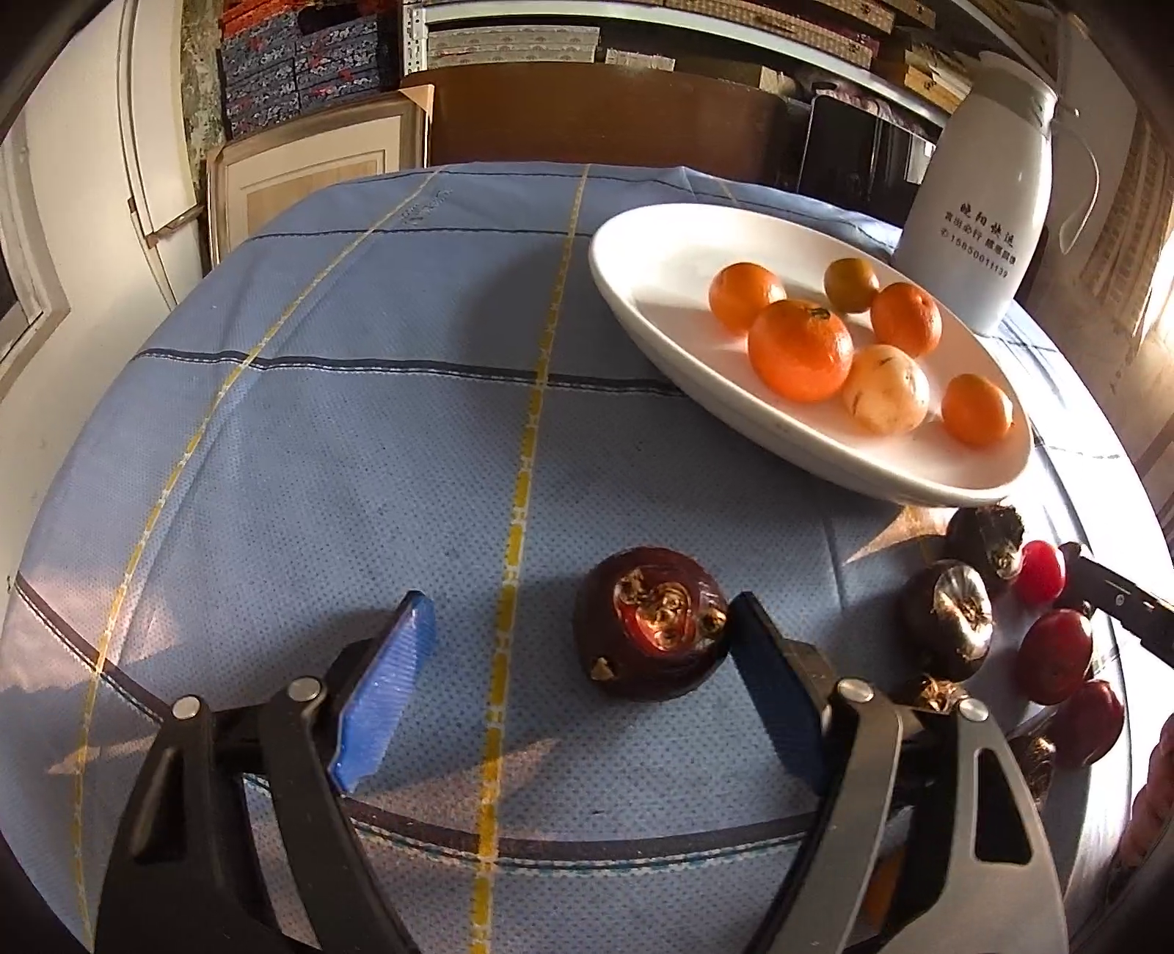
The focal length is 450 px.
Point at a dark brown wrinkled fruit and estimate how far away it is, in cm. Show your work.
Pixel: (650, 610)
Edges: (573, 626), (725, 620)
Size in the image = sqrt((725 - 573)**2 + (626 - 620)**2) = 152 px
Actual size ~ 3.8 cm
Distance = focal length * actual size / size in the image = 450 * 3.8 / 152 = 11.2 cm
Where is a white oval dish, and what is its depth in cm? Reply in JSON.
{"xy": [658, 260], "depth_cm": 23.1}
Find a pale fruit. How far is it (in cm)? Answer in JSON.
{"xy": [886, 389], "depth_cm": 15.0}
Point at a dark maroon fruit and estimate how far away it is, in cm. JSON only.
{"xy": [968, 541], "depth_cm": 12.6}
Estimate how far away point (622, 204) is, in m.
0.34
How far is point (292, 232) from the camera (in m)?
0.29
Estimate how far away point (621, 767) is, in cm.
9.8
